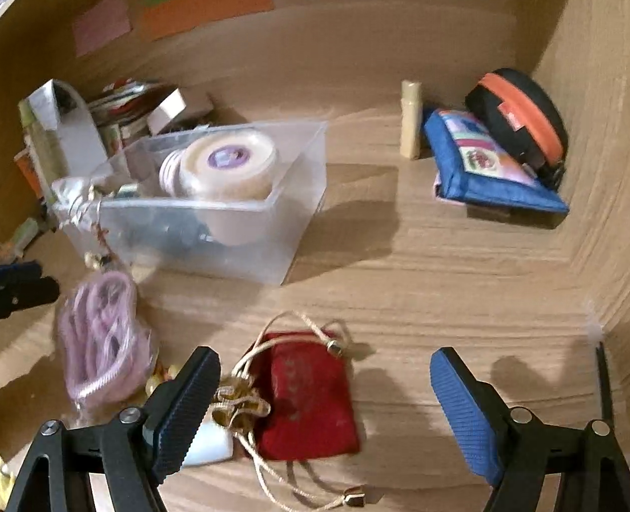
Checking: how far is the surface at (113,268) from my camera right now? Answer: 25.0 centimeters from the camera.
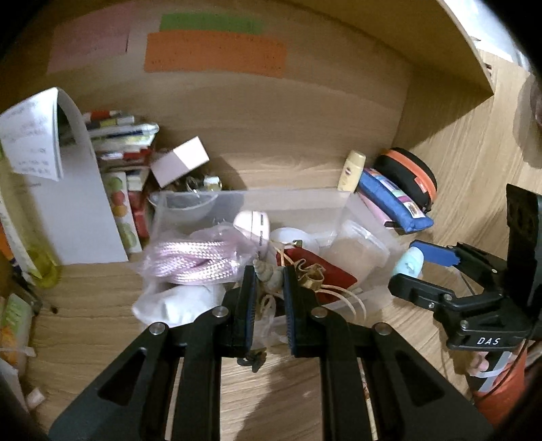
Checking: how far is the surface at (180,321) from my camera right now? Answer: 10.3 centimeters from the camera.
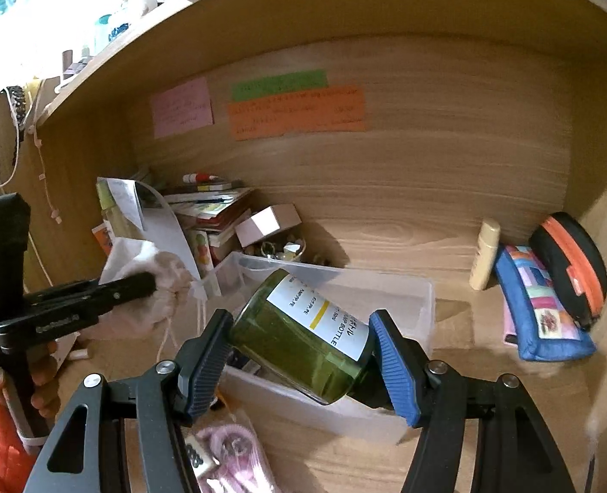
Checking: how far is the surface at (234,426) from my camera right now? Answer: 18.5 centimeters from the camera.
